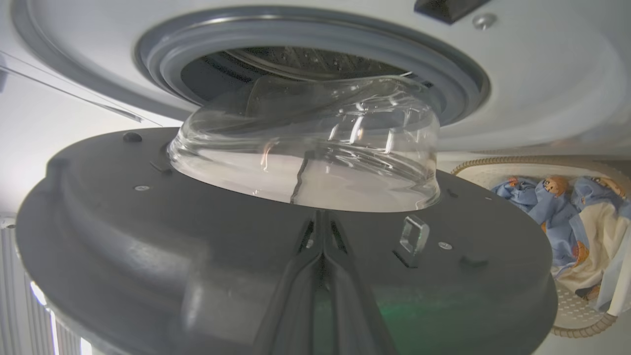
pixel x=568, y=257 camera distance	35 centimetres
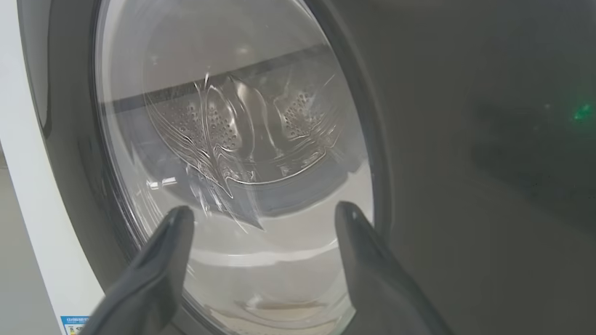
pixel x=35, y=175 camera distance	40 centimetres
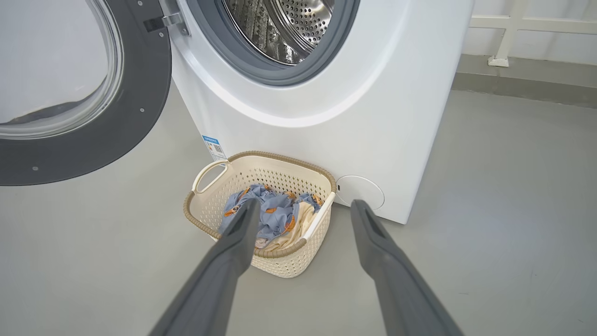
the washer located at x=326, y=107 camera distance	40 centimetres
